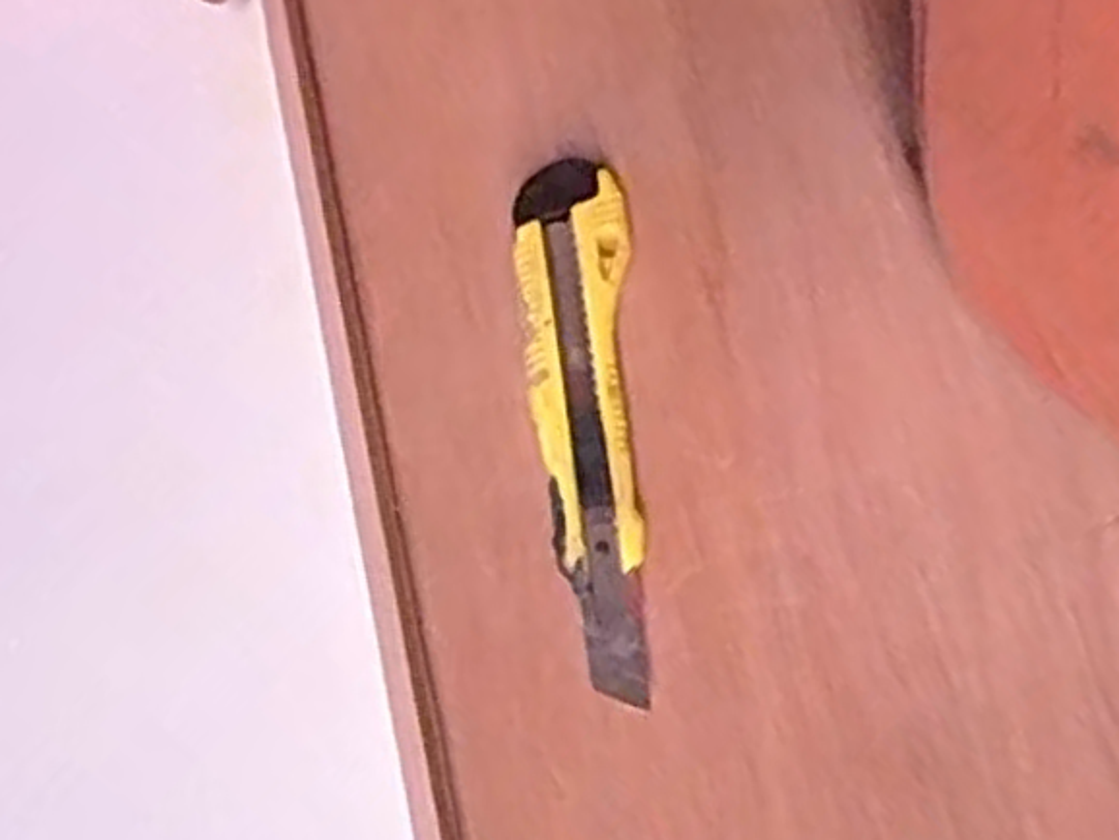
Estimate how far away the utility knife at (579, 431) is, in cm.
43.3
